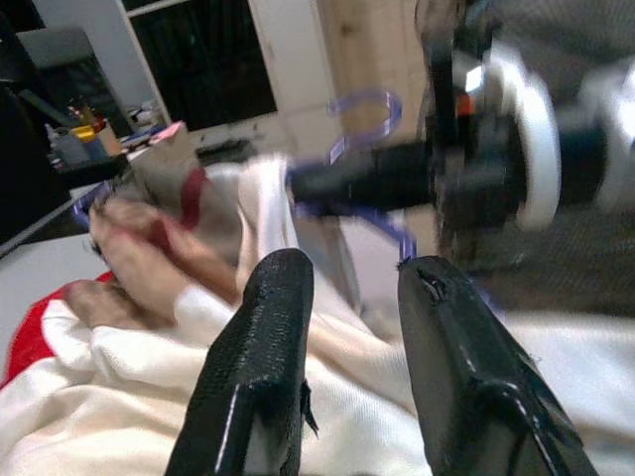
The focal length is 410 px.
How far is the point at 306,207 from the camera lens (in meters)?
0.214

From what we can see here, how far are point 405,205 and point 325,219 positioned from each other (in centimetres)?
4.3

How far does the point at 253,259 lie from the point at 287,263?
13.2cm

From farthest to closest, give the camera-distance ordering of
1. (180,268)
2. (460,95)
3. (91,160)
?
1. (91,160)
2. (180,268)
3. (460,95)

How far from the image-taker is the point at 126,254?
8.30 inches

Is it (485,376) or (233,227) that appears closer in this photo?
(485,376)

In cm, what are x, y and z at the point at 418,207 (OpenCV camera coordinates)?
(4.8, -1.5, 20.0)

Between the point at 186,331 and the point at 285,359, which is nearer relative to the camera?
the point at 285,359

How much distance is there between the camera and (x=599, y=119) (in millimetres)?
147

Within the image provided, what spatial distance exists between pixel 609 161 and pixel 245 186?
171 millimetres

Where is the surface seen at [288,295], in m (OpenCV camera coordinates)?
(-0.006, 0.010, 0.075)

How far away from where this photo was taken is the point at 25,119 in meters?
0.874

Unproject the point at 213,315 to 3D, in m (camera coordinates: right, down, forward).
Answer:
(-0.052, 0.038, 0.196)

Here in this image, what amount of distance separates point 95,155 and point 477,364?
1.188m

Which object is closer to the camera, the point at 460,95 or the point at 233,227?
the point at 460,95

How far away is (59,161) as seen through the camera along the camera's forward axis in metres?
1.042

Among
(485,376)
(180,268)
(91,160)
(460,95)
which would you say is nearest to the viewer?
(485,376)

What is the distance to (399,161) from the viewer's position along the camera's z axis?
19.0cm

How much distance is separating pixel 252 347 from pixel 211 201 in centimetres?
18.2

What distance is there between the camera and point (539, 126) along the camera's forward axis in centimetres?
14.7

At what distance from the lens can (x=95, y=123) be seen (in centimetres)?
107.9

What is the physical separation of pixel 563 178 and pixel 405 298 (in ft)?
0.324

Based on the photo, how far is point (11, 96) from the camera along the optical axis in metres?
0.859
